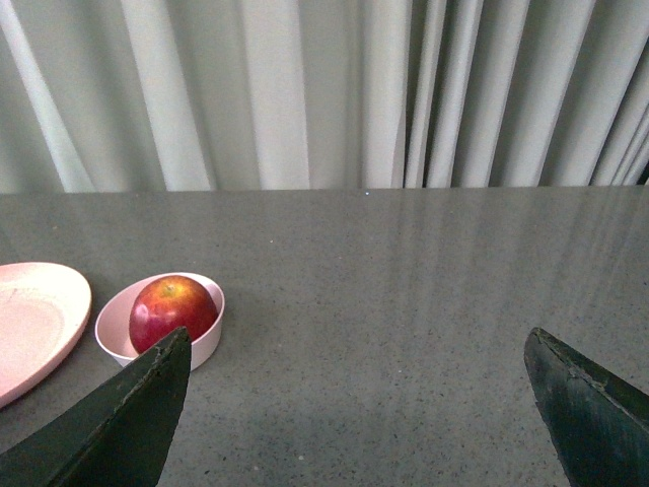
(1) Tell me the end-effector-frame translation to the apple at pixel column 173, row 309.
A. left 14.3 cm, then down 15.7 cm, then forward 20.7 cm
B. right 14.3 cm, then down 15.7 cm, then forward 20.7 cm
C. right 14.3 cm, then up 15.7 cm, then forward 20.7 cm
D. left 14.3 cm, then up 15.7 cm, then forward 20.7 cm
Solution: A
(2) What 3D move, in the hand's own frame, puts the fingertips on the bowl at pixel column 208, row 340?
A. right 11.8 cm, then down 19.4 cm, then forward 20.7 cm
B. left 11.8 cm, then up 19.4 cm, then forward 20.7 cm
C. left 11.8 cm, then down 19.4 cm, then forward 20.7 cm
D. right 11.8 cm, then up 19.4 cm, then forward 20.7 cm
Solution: C
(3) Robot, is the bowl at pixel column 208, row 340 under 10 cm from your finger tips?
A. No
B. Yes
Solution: A
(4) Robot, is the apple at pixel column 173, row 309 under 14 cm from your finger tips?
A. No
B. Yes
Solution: A
